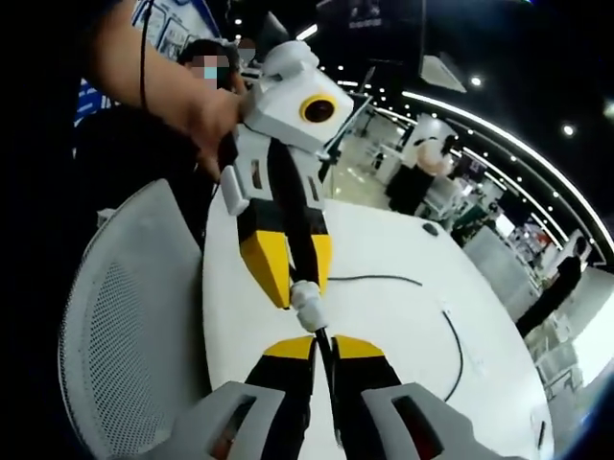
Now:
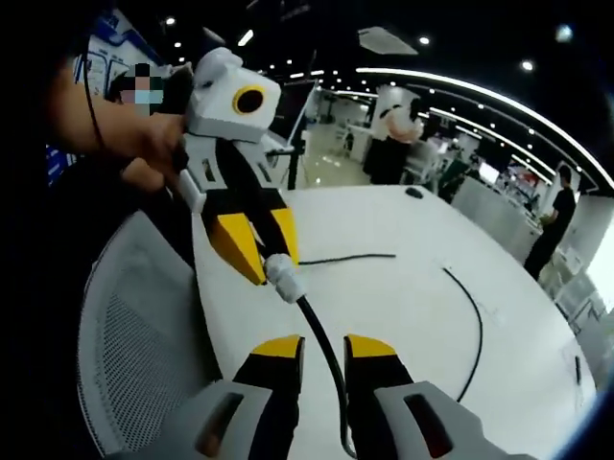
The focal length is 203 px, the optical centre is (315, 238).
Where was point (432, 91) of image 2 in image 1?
[470, 132]
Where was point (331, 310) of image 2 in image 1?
[328, 327]
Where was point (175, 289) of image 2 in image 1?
[177, 265]
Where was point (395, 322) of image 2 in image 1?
[386, 352]
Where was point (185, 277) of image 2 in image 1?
[191, 257]
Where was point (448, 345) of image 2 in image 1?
[428, 385]
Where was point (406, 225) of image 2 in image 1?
[416, 259]
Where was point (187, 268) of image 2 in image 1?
[195, 249]
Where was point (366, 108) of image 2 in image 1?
[402, 132]
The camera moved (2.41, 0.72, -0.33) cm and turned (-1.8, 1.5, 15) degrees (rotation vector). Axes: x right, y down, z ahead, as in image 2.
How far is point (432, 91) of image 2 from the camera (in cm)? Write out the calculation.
Same point in image 1: (470, 132)
Lens distortion: too large to triangulate
Depth ≈ 404.4 cm
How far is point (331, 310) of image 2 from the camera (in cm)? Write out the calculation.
Same point in image 1: (328, 327)
Lens distortion: too large to triangulate
Depth ≈ 33.4 cm
